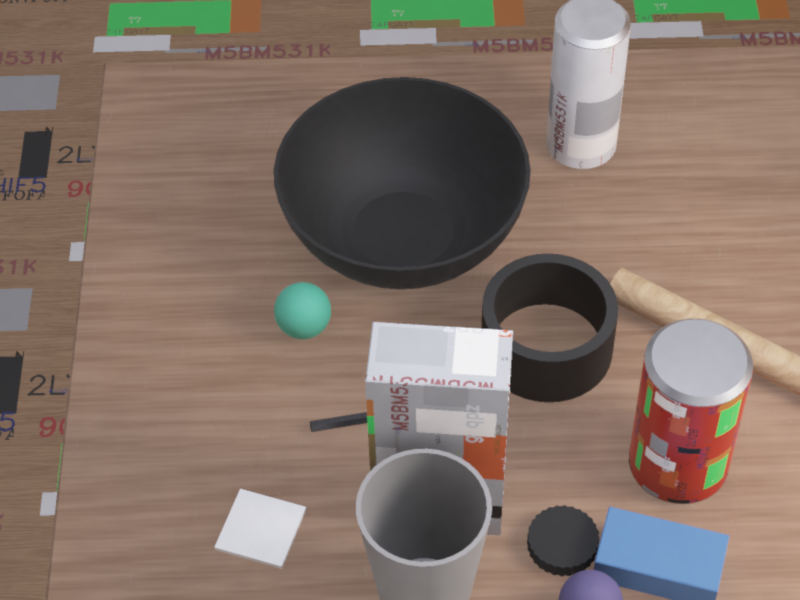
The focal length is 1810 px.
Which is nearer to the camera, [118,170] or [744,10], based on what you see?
[118,170]

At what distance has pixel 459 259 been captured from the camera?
121.9 cm

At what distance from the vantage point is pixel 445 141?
134.0cm

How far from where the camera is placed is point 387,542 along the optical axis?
44.27 inches

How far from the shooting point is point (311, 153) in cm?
131.9

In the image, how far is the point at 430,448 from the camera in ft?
3.587

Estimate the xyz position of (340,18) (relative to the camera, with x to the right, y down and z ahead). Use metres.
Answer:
(-0.080, -0.378, 2.426)

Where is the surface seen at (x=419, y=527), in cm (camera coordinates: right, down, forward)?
(1.2, 14.2, 113.2)

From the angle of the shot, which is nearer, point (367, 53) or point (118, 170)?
point (118, 170)

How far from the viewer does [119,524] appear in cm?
117.9

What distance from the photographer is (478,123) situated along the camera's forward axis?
132.1cm

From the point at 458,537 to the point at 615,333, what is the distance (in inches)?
7.77

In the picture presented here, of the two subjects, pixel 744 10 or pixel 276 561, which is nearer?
pixel 276 561

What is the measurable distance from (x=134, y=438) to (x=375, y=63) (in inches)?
15.19

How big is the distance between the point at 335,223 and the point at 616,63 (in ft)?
0.765

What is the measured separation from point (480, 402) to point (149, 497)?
0.867ft

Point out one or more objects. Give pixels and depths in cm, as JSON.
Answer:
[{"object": "box", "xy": [661, 556], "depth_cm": 113.1}, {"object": "tile", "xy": [260, 528], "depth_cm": 117.1}]

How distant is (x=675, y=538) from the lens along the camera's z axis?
3.734ft
